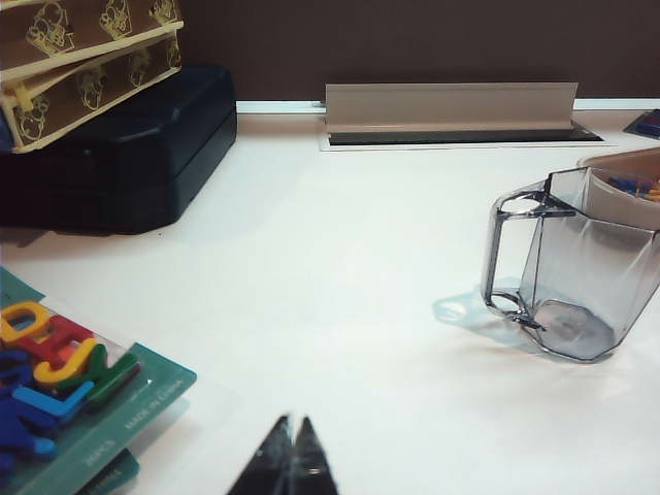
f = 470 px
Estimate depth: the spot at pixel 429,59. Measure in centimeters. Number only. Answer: 68.6
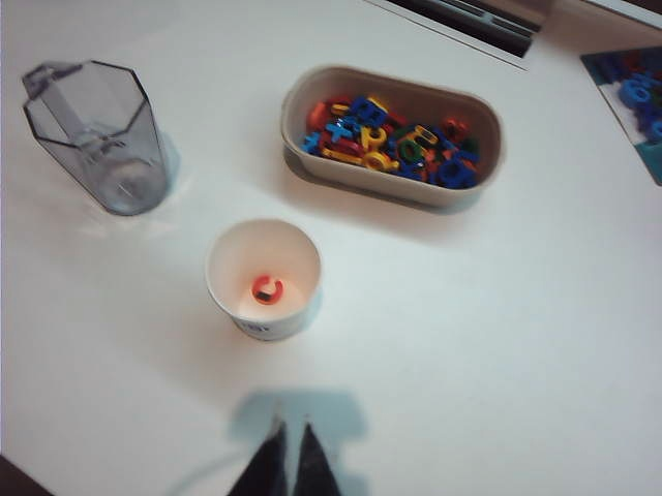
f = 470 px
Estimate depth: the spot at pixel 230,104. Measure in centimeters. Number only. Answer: 46.5
